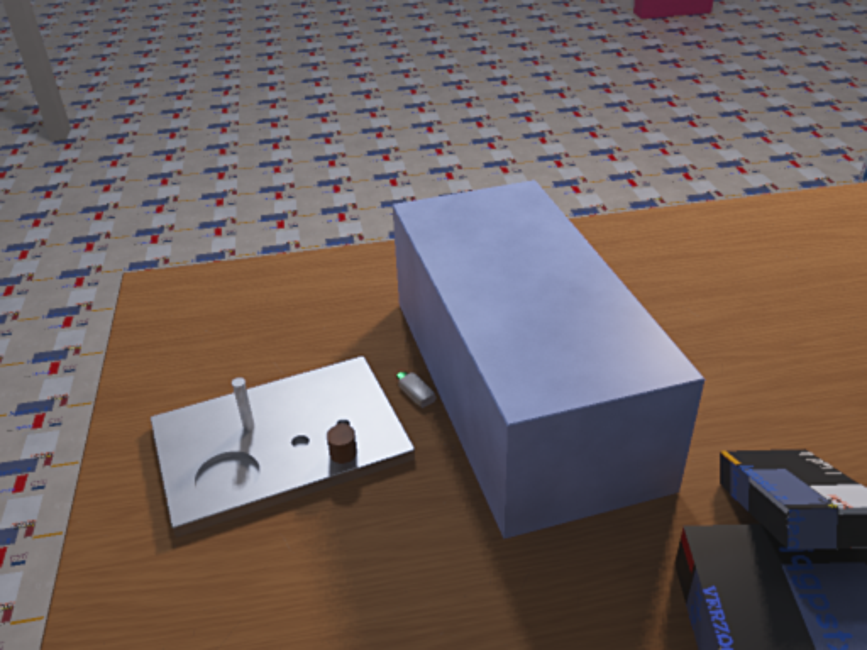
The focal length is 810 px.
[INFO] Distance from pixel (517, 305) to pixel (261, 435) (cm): 18.3
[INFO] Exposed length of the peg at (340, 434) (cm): 1.6
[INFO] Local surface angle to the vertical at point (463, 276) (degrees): 90
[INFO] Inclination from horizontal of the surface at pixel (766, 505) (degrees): 89
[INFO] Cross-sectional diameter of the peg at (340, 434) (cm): 1.8
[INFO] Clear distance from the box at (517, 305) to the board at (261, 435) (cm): 3.2
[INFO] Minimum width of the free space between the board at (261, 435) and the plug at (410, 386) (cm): 1.4
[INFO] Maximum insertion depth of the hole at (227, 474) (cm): 0.5
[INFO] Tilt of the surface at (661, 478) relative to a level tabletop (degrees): 90
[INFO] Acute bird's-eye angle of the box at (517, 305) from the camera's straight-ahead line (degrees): 15
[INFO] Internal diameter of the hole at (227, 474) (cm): 4.0
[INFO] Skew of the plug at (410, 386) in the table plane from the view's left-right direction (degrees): 55
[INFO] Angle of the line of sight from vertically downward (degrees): 52
